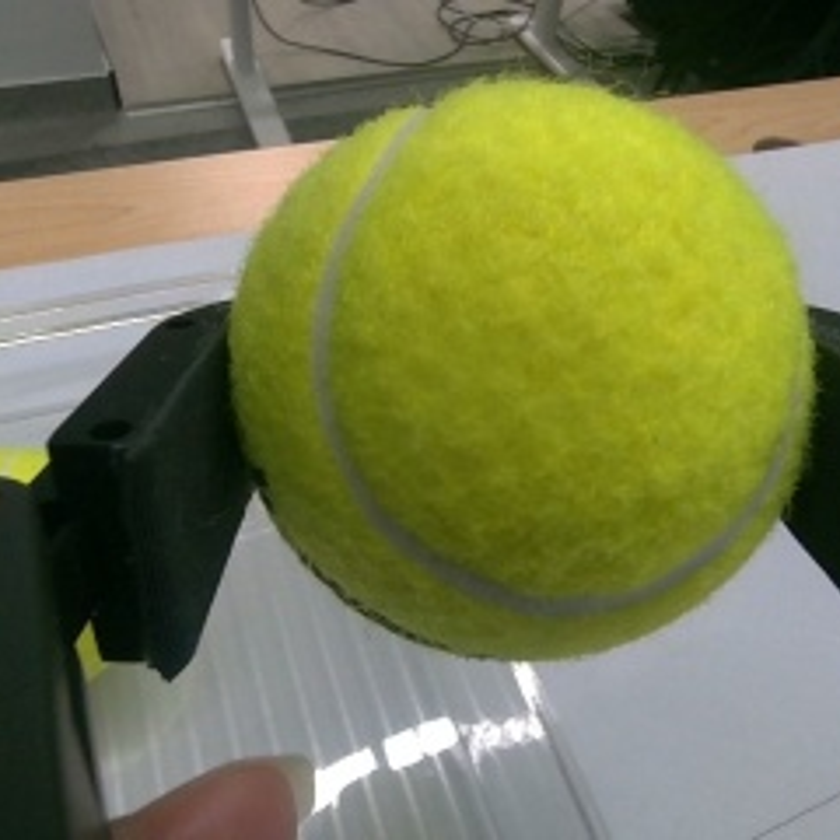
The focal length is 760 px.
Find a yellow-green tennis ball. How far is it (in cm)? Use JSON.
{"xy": [523, 348], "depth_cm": 7.3}
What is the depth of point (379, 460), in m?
0.078
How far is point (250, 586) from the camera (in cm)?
24.1
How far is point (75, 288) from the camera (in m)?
0.321
